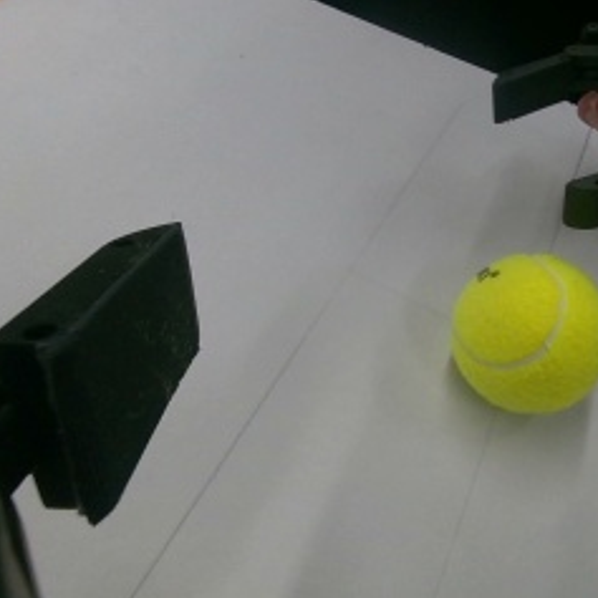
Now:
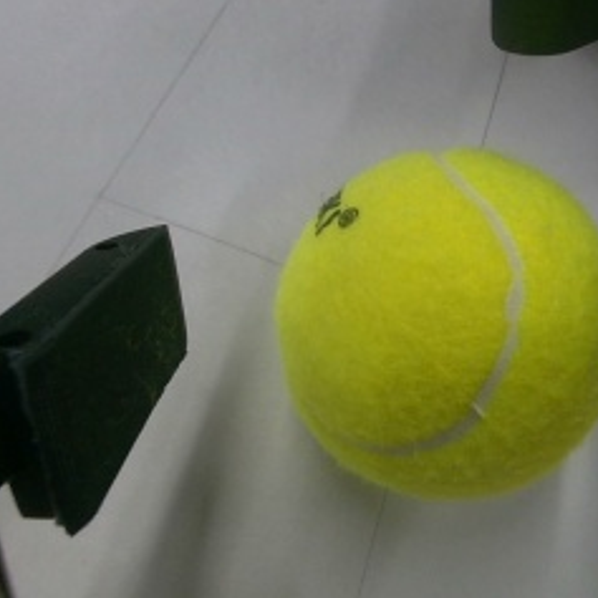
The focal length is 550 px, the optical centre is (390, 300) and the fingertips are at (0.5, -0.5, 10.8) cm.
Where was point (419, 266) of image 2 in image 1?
[525, 289]
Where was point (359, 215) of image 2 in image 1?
[500, 273]
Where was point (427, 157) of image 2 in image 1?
[527, 255]
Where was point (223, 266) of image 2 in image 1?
[409, 312]
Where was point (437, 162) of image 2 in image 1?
[532, 256]
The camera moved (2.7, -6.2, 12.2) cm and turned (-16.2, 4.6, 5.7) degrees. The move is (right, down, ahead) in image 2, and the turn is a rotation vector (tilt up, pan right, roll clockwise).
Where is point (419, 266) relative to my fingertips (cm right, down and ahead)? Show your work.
Same point in image 1: (525, 289)
Lens distortion: small
Corrected for the turn = (525, 289) rotated by (16.2, -4.6, -5.7) degrees = (475, 118)
Disparity in y = 118 − 266 = -148 px
Pixels from centre = 118 − 300 = -182 px
Depth = (focal length × move down − pixels from centre × move ahead) ÷ disparity = (550 × (-6.2) − (-182) × 12.2) ÷ (-148) = (-3410 − (-2220.4)) ÷ (-148) = -1189.6 ÷ (-148) = 8.0 cm
Right of the camera = (x − centre x) × depth ÷ focal length = (419 − 390) × 8.0 ÷ 550 = 0.4 cm
Down from the camera = (y − centre y) × depth ÷ focal length = (266 − 300) × 8.0 ÷ 550 = -0.5 cm
Offset = (right, down, depth) − fingertips = (0.4, -0.5, 8.0) − (0.5, -0.5, 10.8) = (-0.1, 0.0, -2.8) cm
Between the fingers? maybe
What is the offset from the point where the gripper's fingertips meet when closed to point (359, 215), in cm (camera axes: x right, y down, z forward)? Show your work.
Same point in image 1: (500, 273)
Lens distortion: small
Corrected for the turn = (500, 273) rotated by (16.2, -4.6, -5.7) degrees = (448, 103)
Disparity in y = 103 − 215 = -112 px
Pixels from centre = 103 − 300 = -197 px
Depth = (focal length × move down − pixels from centre × move ahead) ÷ disparity = (550 × (-6.2) − (-197) × 12.2) ÷ (-112) = (-3410 − (-2403.4)) ÷ (-112) = -1006.6 ÷ (-112) = 9.0 cm
Right of the camera = (x − centre x) × depth ÷ focal length = (359 − 390) × 9.0 ÷ 550 = -0.5 cm
Down from the camera = (y − centre y) × depth ÷ focal length = (215 − 300) × 9.0 ÷ 550 = -1.4 cm
Offset = (right, down, depth) − fingertips = (-0.5, -1.4, 9.0) − (0.5, -0.5, 10.8) = (-1.0, -0.9, -1.8) cm
Between the fingers? maybe
